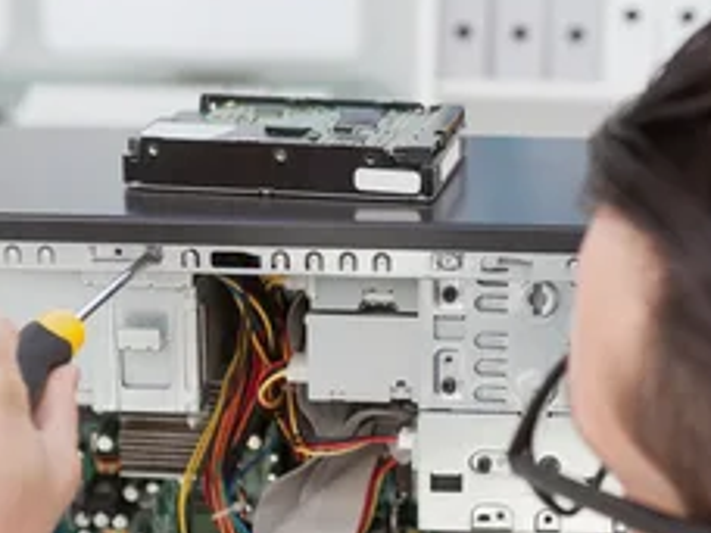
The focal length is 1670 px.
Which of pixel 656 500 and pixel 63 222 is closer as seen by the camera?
pixel 656 500

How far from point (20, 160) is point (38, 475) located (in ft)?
0.87

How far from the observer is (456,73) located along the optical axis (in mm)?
2513

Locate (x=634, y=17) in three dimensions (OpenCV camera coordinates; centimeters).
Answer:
(41, -37, 245)

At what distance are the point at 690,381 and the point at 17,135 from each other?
564 millimetres

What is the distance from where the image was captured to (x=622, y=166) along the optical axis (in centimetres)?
64

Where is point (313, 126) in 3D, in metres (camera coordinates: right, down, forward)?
(-0.02, -0.08, 0.92)

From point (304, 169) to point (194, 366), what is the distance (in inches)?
4.7

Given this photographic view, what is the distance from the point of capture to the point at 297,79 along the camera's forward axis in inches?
113

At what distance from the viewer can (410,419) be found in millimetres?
925

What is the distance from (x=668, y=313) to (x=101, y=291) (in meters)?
0.36

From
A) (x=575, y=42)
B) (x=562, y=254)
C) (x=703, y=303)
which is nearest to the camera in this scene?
(x=703, y=303)

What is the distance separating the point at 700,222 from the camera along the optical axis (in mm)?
587

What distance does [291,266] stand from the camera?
0.84 meters

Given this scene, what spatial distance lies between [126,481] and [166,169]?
8.1 inches

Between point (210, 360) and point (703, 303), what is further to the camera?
point (210, 360)

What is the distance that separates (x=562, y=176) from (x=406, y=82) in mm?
1989

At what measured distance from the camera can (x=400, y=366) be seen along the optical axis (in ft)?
2.87

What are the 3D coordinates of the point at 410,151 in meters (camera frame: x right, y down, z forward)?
(0.03, -0.06, 0.86)

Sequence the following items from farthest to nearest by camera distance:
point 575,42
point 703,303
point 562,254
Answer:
point 575,42 > point 562,254 > point 703,303

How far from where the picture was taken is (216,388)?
0.93 meters

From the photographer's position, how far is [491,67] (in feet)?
8.22

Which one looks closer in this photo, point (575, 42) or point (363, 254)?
point (363, 254)
